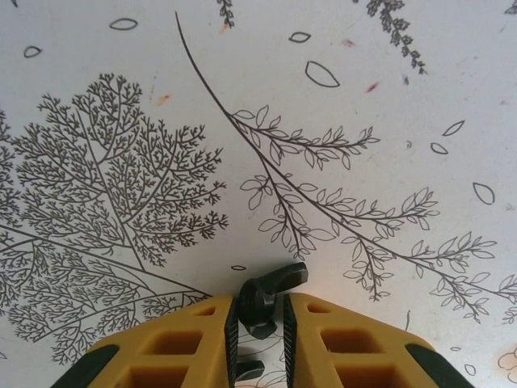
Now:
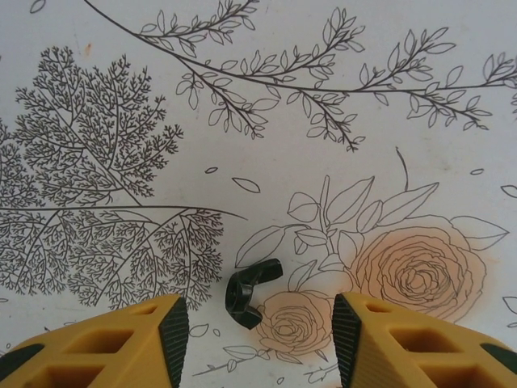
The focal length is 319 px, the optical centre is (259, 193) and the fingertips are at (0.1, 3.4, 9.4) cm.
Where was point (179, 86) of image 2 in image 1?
[247, 183]
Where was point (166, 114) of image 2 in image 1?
[218, 201]
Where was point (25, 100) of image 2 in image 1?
[51, 112]
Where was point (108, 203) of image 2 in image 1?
[106, 254]
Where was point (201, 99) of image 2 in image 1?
[263, 204]
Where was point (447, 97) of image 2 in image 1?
[466, 290]
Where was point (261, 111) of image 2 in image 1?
[315, 238]
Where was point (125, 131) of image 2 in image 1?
[164, 196]
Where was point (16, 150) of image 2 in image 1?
[9, 157]
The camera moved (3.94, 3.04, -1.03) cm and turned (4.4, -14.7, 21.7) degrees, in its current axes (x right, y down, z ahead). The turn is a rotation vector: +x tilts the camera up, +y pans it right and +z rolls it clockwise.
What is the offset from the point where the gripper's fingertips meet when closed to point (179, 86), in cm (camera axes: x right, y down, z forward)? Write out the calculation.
Same point in image 1: (247, 183)
Lens distortion: small
With the camera's turn undone = (247, 183) rotated by (-4.4, 14.7, -21.7) degrees = (330, 197)
Disparity in x = 330 - 179 = 151 px
Pixels from centre = 330 - 259 = 71 px
Depth = (focal length * move right - pixels from centre * move ahead) / disparity = (319 * 3.94 - 71 * (-1.03)) / 151 = (1256.86 - (-73.13)) / 151 = 1329.99 / 151 = 8.8 cm
Right of the camera = (x - centre x) * depth / focal length = (179 - 259) * 8.8 / 319 = -2.2 cm
Down from the camera = (y - centre y) * depth / focal length = (86 - 193) * 8.8 / 319 = -3.0 cm
From the fingertips = (right, down, depth) - fingertips = (-2.2, -3.0, 8.8) - (0.1, 3.4, 9.4) = (-2.3, -6.4, -0.6) cm
Between the fingers? no
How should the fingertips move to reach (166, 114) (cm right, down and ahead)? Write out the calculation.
Same point in image 1: (218, 201)
Lens distortion: small
With the camera's turn undone = (218, 201) rotated by (-4.4, 14.7, -21.7) degrees = (309, 224)
Disparity in x = 309 - 166 = 143 px
Pixels from centre = 309 - 259 = 50 px
Depth = (focal length * move right - pixels from centre * move ahead) / disparity = (319 * 3.94 - 50 * (-1.03)) / 143 = (1256.86 - (-51.5)) / 143 = 1308.36 / 143 = 9.1 cm
Right of the camera = (x - centre x) * depth / focal length = (166 - 259) * 9.1 / 319 = -2.7 cm
Down from the camera = (y - centre y) * depth / focal length = (114 - 193) * 9.1 / 319 = -2.3 cm
From the fingertips = (right, down, depth) - fingertips = (-2.7, -2.3, 9.1) - (0.1, 3.4, 9.4) = (-2.8, -5.7, -0.3) cm
Between the fingers? no
